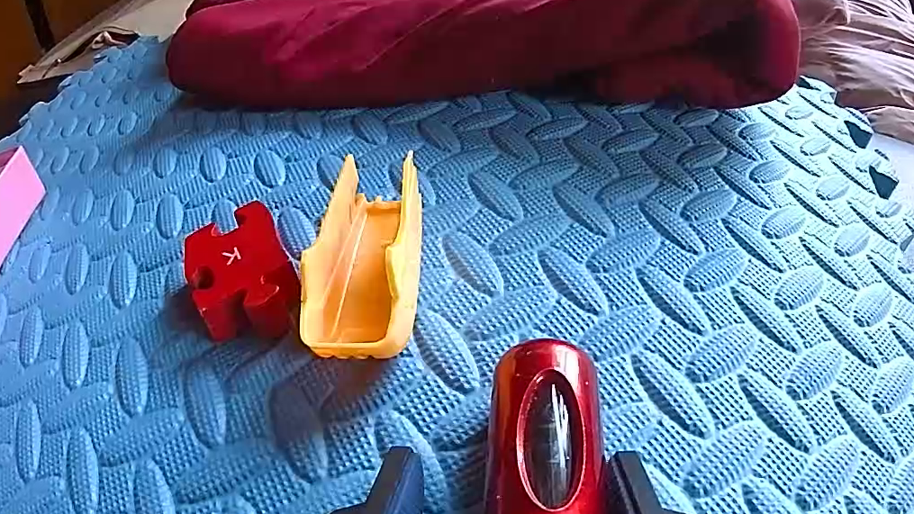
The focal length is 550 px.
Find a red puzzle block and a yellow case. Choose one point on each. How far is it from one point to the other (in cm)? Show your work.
Red puzzle block: at (237, 270), depth ≈ 14.8 cm
Yellow case: at (364, 266), depth ≈ 15.3 cm
Offset in the image plane ≈ 3.9 cm
Depth offset = 15.3 - 14.8 = 0.5 cm
Total distance = √(offset in the image plane² + depth offset²) = √(3.9² + 0.5²) = 3.9 cm
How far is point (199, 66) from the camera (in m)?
0.221
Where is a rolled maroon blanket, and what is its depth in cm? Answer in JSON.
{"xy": [488, 36], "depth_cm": 21.4}
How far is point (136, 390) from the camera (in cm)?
13.8
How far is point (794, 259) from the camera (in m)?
0.183
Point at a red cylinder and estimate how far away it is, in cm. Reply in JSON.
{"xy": [547, 500], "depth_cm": 10.2}
